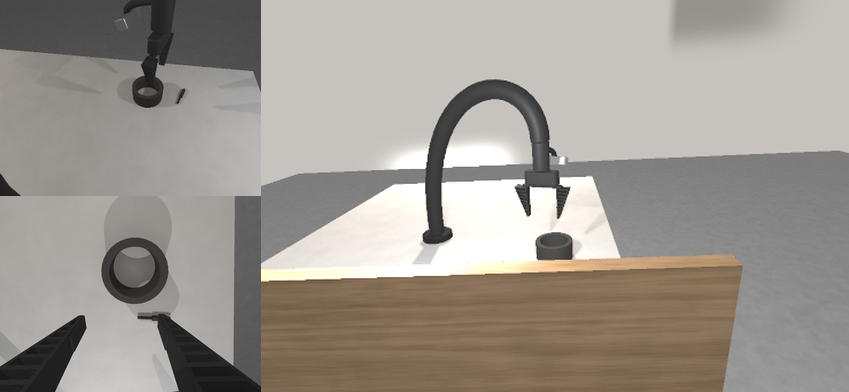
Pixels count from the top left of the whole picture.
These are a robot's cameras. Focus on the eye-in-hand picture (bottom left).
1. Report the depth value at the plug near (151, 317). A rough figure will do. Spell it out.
twenty-seven centimetres
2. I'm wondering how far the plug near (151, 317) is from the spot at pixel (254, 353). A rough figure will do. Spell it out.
one hundred sixty-eight centimetres
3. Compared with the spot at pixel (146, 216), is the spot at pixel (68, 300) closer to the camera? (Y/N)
N
